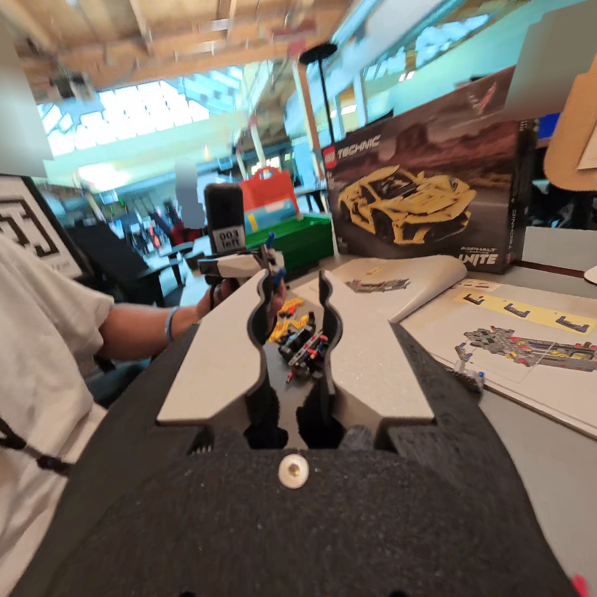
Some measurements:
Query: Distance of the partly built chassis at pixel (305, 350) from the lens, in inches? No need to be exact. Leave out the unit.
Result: 12
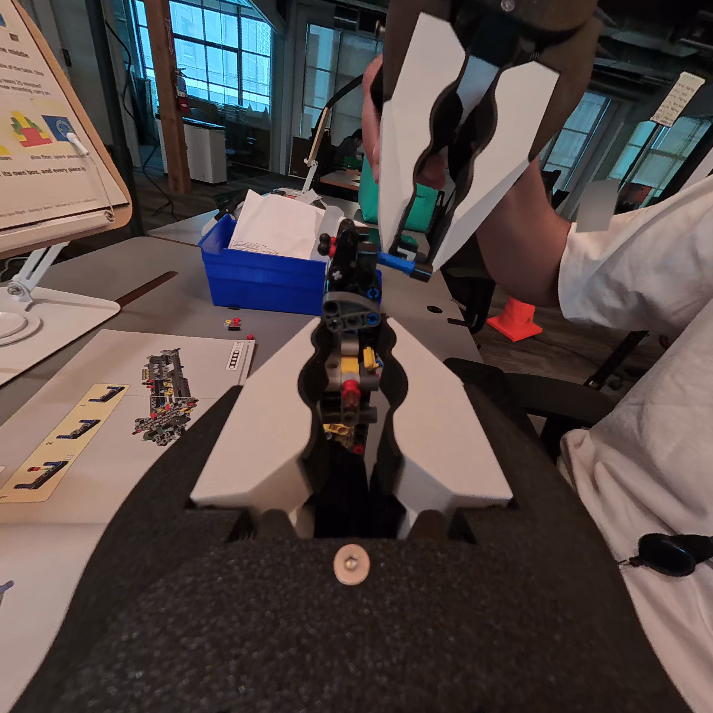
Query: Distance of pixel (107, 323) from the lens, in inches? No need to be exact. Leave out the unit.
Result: 16
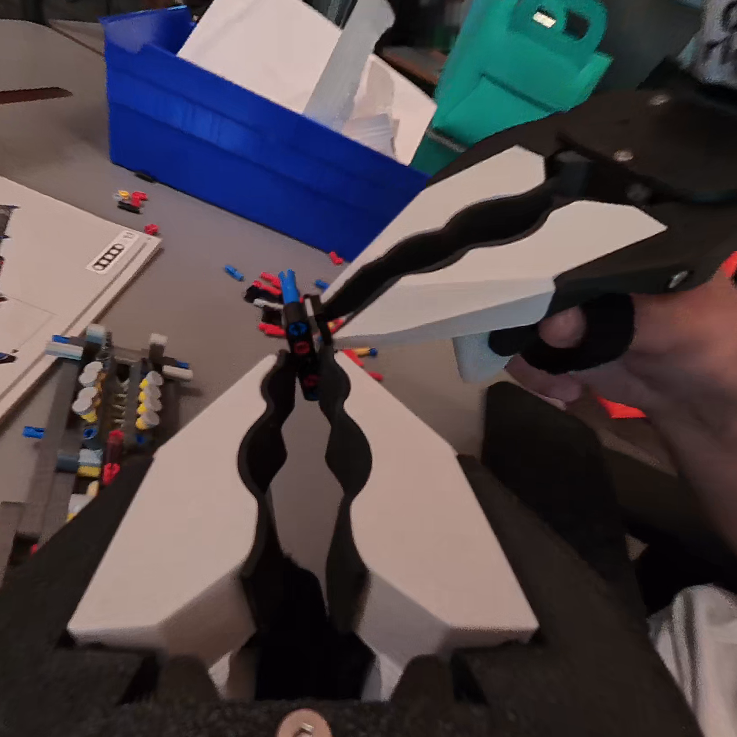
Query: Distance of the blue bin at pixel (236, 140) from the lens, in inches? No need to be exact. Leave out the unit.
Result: 16
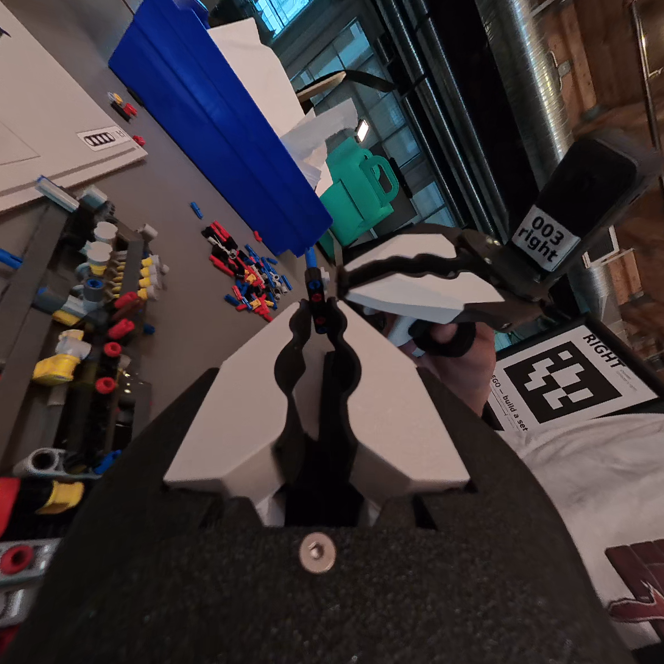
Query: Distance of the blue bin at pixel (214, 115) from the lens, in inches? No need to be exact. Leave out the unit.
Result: 14
